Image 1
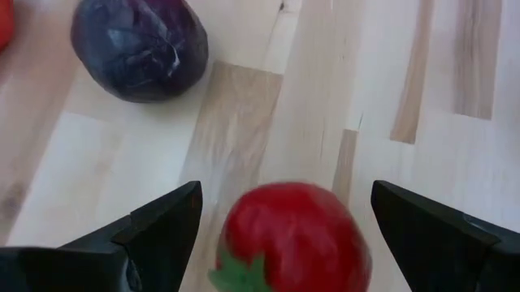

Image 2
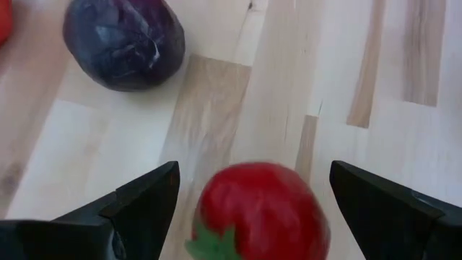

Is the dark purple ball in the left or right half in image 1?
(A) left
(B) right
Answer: A
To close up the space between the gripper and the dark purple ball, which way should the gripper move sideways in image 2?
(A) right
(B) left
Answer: B
